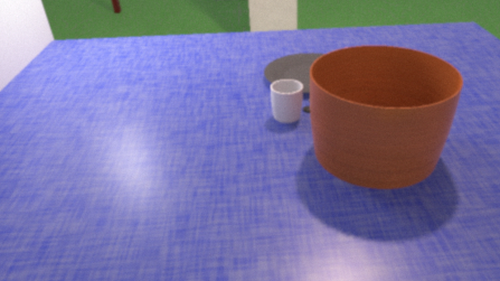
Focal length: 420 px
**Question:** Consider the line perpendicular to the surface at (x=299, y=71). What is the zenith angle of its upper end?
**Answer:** 1 deg

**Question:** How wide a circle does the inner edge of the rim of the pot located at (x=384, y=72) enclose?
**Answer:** 21.7 cm

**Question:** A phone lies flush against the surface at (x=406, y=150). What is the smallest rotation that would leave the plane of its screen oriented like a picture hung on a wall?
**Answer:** 4 deg

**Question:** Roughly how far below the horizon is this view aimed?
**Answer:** 33 deg

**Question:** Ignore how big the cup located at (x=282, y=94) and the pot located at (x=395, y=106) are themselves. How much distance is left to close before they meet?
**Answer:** 5.1 cm

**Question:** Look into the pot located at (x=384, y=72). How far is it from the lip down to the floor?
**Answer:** 13.9 cm

